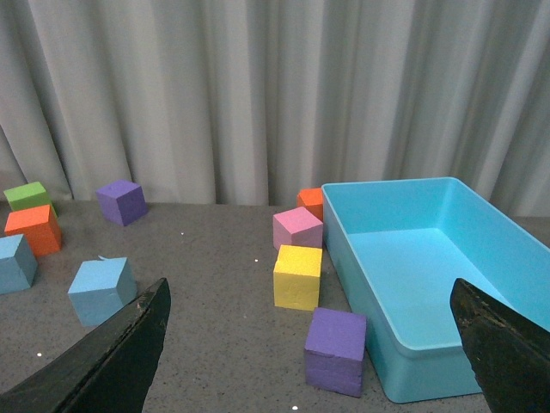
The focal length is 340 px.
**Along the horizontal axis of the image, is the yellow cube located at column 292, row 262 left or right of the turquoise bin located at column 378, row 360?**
left

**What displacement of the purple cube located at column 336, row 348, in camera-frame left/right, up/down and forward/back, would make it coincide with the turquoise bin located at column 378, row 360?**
right 48 millimetres; down 23 millimetres; forward 22 millimetres

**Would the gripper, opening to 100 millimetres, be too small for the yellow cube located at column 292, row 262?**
no

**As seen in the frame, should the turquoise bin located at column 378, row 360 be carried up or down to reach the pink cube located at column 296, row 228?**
up

